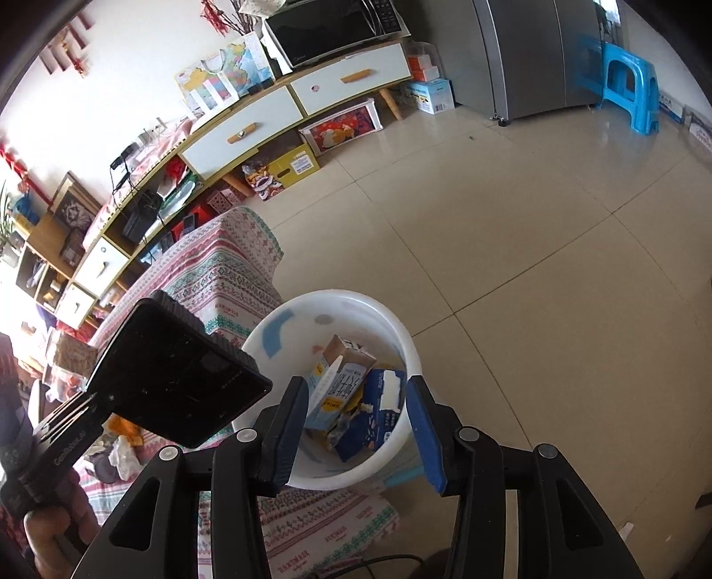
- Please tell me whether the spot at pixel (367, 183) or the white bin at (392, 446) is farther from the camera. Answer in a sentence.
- Comparing the white bin at (392, 446) and the spot at pixel (367, 183), the more distant object is the spot at pixel (367, 183).
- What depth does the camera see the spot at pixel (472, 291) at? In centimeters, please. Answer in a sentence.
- The spot at pixel (472, 291) sits 54.3 cm from the camera.
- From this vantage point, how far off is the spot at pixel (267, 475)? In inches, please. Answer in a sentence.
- The spot at pixel (267, 475) lies at roughly 2.4 in from the camera.
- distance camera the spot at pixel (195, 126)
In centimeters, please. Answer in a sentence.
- In this image, the depth of the spot at pixel (195, 126) is roughly 73.4 cm.
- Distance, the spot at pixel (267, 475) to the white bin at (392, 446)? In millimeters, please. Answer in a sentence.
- The Euclidean distance from the spot at pixel (267, 475) to the white bin at (392, 446) measures 143 mm.
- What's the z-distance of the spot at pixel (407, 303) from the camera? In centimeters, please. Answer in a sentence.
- The spot at pixel (407, 303) appears at a camera distance of 58.4 cm.
